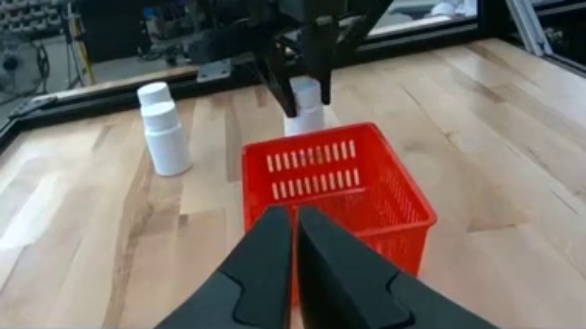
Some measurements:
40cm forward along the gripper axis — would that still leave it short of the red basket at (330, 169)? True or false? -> False.
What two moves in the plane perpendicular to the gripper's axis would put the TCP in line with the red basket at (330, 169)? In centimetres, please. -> 5.8 to the right; 10.9 down
